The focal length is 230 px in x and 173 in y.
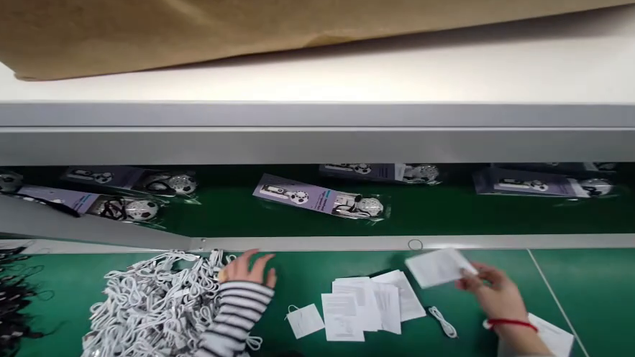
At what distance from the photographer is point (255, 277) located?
1.262 feet

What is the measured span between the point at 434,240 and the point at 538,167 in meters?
0.402

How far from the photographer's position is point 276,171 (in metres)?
0.587

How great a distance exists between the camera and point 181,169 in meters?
0.593

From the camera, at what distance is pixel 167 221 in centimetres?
62.7

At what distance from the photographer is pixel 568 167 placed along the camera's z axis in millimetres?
666

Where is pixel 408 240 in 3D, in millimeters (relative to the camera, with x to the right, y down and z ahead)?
(214, 197, 570)

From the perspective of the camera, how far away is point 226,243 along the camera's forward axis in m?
0.523

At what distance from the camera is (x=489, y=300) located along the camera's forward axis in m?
0.366

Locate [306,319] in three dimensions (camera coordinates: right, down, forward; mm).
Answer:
(-24, 377, 465)

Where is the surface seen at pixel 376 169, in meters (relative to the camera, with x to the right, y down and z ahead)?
(0.146, -0.032, 0.597)

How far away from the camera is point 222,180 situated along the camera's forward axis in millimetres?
602

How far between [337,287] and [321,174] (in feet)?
1.098

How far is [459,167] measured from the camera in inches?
24.71

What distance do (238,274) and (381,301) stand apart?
0.950 ft
